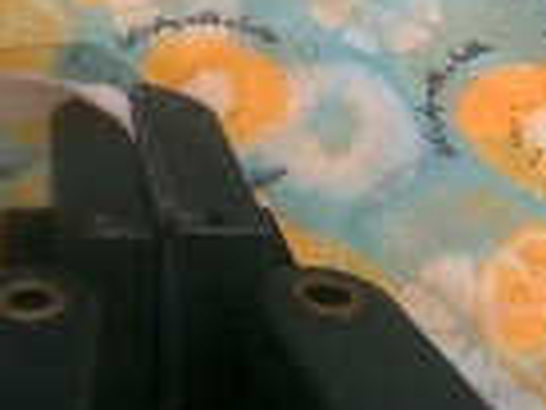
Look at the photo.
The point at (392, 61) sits 275 mm from the camera.
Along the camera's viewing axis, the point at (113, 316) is 82 mm out.
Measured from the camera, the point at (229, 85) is 261 mm away.
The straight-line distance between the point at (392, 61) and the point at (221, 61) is 51 mm.
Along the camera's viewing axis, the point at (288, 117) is 258 mm out.
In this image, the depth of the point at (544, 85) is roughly 275 mm.
